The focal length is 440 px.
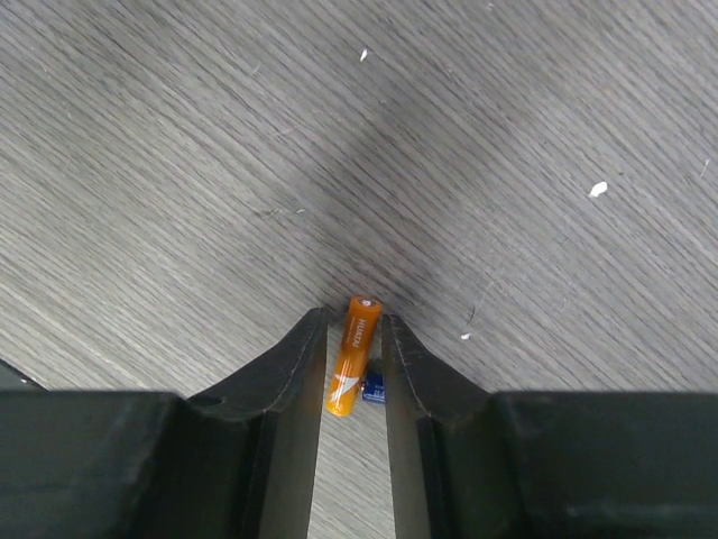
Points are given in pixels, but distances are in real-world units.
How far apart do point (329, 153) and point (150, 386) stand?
0.112 meters

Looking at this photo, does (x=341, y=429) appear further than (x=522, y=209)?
Yes

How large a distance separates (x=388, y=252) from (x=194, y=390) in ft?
0.302

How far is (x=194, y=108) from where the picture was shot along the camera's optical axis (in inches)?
5.25

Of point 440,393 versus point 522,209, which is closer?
point 440,393

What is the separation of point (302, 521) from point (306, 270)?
0.077 m

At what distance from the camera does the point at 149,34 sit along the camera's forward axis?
128 millimetres

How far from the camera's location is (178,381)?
16.6cm

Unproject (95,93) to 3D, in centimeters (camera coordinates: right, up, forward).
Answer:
(-8.2, 5.4, 13.4)

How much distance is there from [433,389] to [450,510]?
31 millimetres

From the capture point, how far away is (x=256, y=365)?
0.094m

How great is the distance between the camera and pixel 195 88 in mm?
131

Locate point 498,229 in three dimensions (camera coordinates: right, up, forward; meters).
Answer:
(0.043, 0.012, 0.138)

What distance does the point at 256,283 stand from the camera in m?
0.150

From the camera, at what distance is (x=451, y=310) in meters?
0.148

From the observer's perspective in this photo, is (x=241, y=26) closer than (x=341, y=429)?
Yes

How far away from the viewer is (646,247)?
0.136 meters
